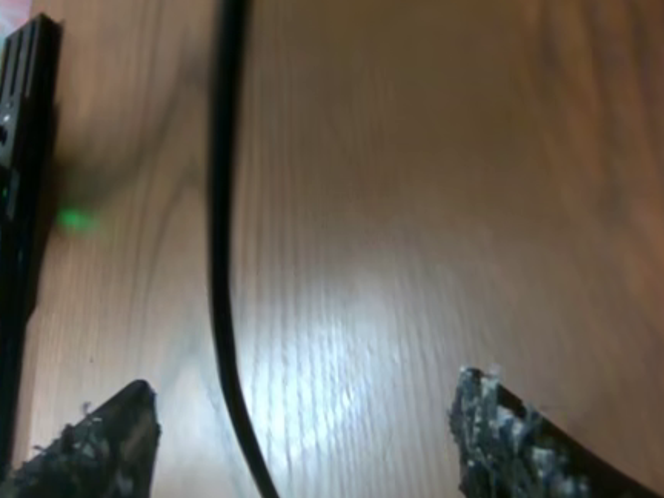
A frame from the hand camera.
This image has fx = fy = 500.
- How far is the surface at column 116, row 340 from me, looking through this camera? Report lengths in centimeters.
= 31.4
- How far off is the surface at column 272, row 366 from whoever took this picture? Report lengths in centimeters.
= 25.7
- How far is the surface at column 275, row 94 from me, looking through this camera? Report lengths in centimeters.
= 31.1
- Estimate the true distance between the surface at column 200, row 68 and the surface at column 275, row 94. Report lengths in centimeters.
= 8.0
- For this image, determine the depth of the surface at column 22, row 372. Report lengths in centimeters.
= 35.0
- please estimate depth for the surface at column 177, row 48
Report lengths in centimeters.
= 37.2
